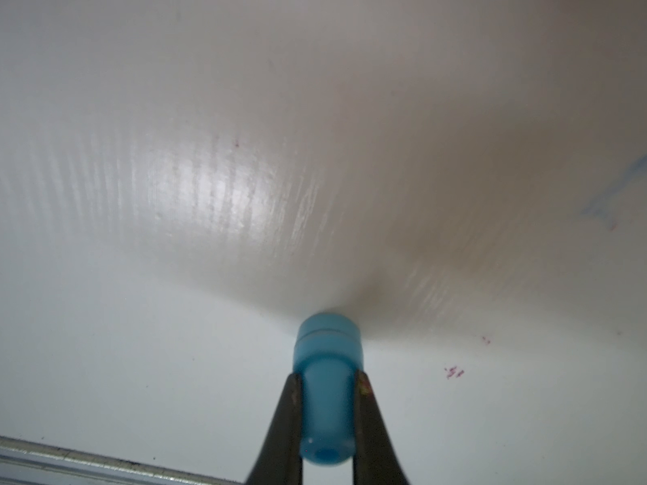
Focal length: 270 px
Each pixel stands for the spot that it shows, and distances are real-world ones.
How far would I have to move to get from point (53, 237) to point (582, 447) in a straight line?
0.254 m
Checking: how far is point (151, 376) from my camera right now?
0.123 m
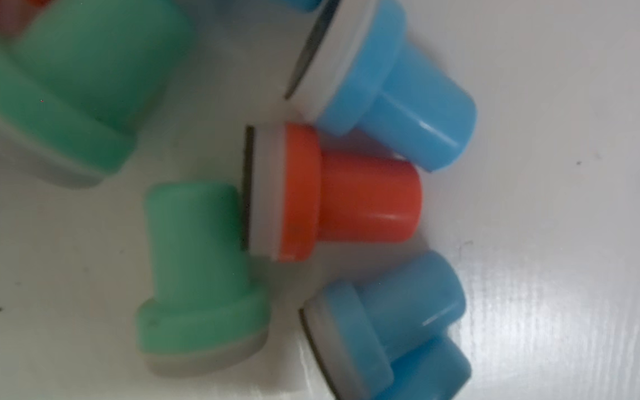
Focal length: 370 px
How far would I have to move to get from point (136, 212) to point (194, 125) in a straight line?
0.025 m
Checking: how far is point (136, 212) from my camera right now?
0.098 m
